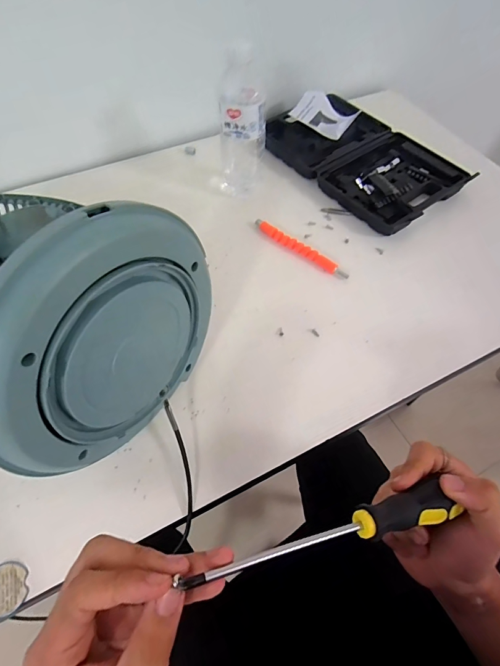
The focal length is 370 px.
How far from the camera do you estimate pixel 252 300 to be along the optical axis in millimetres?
508

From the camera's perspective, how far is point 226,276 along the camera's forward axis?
52.6 centimetres

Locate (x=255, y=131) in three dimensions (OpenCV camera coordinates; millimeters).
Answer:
(8, -279, 509)

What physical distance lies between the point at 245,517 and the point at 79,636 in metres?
0.92

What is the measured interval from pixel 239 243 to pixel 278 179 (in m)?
0.15

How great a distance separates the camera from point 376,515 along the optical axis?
24.7cm

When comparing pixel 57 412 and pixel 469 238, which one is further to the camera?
pixel 469 238

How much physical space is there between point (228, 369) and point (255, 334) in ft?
0.20

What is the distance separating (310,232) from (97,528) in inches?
18.83

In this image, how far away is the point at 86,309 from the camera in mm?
263

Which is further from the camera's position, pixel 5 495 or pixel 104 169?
pixel 104 169

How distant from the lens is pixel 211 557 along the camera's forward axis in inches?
8.21

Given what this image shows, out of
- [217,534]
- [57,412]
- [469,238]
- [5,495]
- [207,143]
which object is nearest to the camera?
[57,412]

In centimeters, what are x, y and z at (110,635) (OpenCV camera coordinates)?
(-8.1, 17.7, 21.5)

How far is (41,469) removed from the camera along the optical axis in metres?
0.29

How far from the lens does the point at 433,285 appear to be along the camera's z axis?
0.52 metres

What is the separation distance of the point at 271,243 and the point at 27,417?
1.321ft

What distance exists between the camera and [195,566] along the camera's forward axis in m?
0.21

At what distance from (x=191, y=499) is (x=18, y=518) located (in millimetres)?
174

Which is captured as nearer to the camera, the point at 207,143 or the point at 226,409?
the point at 226,409

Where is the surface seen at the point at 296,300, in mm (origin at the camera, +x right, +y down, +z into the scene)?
(65, -45, 511)

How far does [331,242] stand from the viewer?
56.8 cm

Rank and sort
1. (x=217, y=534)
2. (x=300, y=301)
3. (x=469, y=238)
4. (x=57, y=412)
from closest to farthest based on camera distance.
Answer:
(x=57, y=412) → (x=300, y=301) → (x=469, y=238) → (x=217, y=534)
